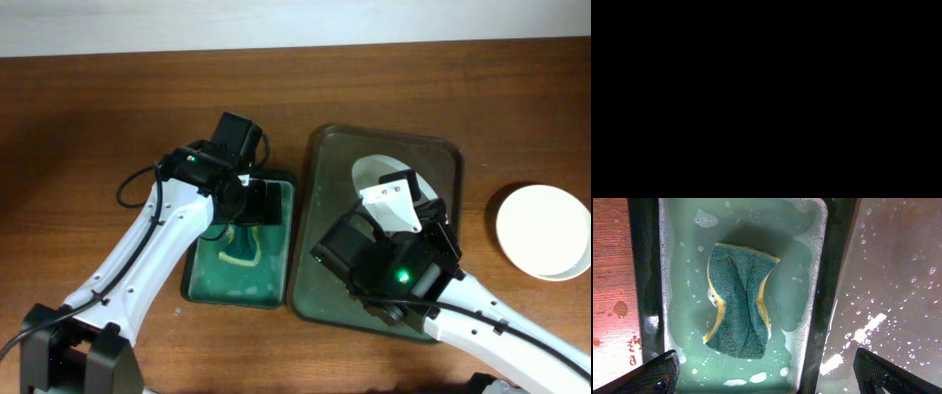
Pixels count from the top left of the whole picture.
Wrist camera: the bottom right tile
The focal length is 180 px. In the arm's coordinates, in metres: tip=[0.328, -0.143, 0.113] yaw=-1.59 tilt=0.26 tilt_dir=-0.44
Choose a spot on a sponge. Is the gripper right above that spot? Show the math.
Sponge: at (739, 301)
Going straight down, the gripper lands at: (757, 308)
Error right in the image ≈ -0.019 m
Error up in the image ≈ 0.008 m
Image right, in the arm's axes = (cos(yaw), sin(yaw)) = (cos(-1.59), sin(-1.59)) = (-0.019, -1.000)
Image up, in the arm's axes = (-sin(yaw), cos(yaw)) = (1.000, -0.019)
Move = error right × image right + error up × image up = -0.019 × (-0.019, -1.000) + 0.008 × (1.000, -0.019) = (0.008, 0.019) m
New position = tip + move = (0.328, -0.143) + (0.008, 0.019) = (0.336, -0.124) m
Length of the move = √(0.008² + 0.019²) = 0.021 m
Lined up (within 0.02 m)? 0.021 ≥ 0.02, so no
